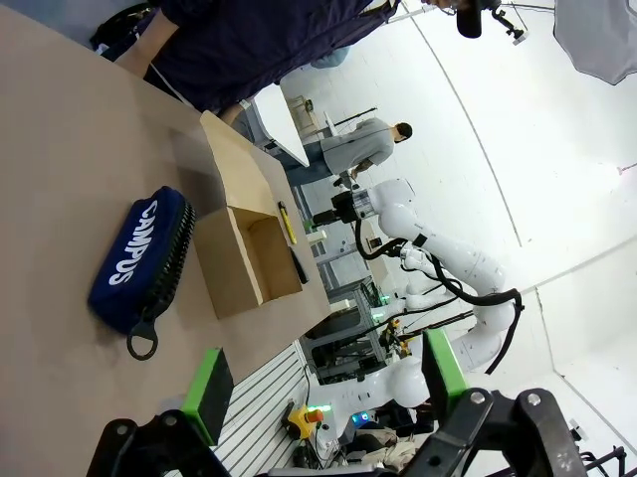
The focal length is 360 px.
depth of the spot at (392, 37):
4.08 metres.
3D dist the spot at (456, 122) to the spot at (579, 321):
2.85 metres.
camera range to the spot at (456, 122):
3.89 metres.
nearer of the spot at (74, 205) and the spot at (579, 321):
The spot at (74, 205).
